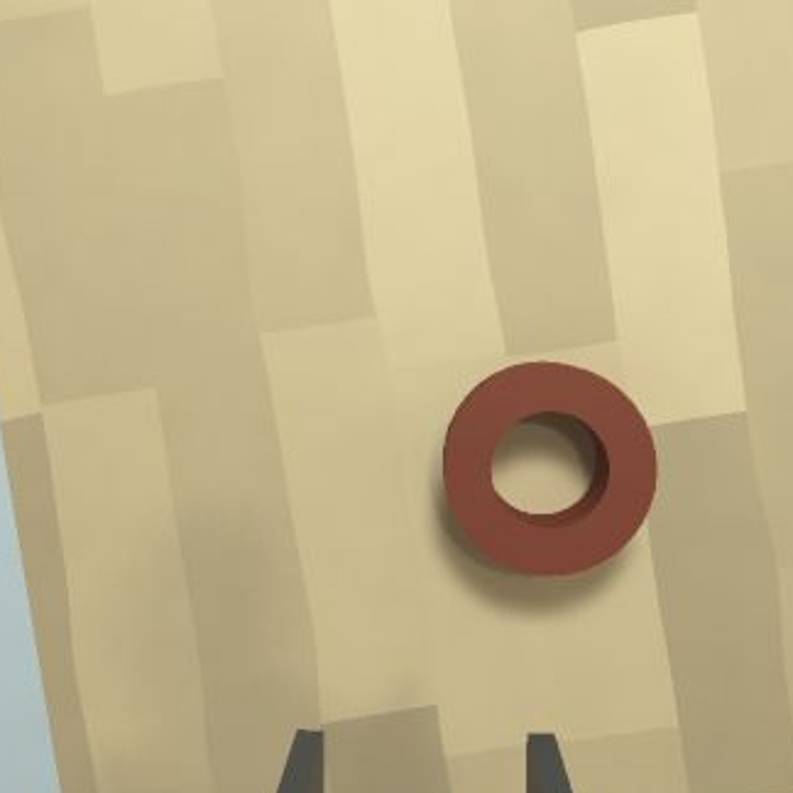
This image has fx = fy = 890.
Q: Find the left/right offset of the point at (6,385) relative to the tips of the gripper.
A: 12.4cm to the left
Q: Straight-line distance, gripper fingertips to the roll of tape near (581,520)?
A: About 10.5cm
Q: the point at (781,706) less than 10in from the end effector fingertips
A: Yes
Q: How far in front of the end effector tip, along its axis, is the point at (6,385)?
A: About 11.3cm
